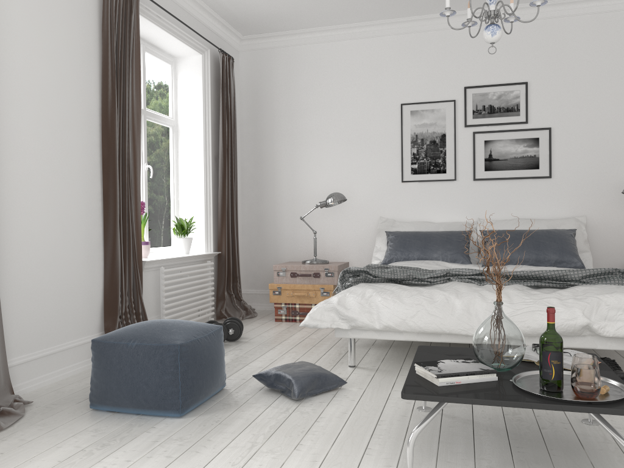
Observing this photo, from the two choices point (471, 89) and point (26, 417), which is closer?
point (26, 417)

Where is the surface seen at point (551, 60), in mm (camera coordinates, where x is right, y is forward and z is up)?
(2305, 5194, 1666)

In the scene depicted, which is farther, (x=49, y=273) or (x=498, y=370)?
(x=49, y=273)

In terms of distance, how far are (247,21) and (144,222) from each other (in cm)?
242

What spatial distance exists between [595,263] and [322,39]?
11.7 feet

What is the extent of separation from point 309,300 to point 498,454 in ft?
10.1

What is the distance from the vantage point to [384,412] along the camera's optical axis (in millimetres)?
2667

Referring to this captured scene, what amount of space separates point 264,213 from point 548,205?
2.93m

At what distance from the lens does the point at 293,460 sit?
2.13 m

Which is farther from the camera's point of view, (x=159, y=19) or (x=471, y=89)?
(x=471, y=89)

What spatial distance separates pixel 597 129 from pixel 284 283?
3.30 meters

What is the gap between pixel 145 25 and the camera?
14.7 feet

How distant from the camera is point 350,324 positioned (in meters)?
3.38

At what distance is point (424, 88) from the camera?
18.1 feet

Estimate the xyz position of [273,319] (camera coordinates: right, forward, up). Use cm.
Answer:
(-38, 542, -85)

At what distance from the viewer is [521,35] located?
526 cm

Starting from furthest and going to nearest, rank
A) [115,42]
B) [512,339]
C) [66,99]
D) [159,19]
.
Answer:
[159,19] → [115,42] → [66,99] → [512,339]

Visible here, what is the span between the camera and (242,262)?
6.10m

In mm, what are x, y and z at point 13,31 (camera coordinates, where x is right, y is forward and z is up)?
(-1666, 3018, 1128)

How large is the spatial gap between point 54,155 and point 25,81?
45 cm

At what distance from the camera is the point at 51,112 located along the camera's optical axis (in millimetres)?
3290

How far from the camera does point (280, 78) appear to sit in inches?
234

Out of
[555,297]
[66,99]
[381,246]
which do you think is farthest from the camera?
[381,246]
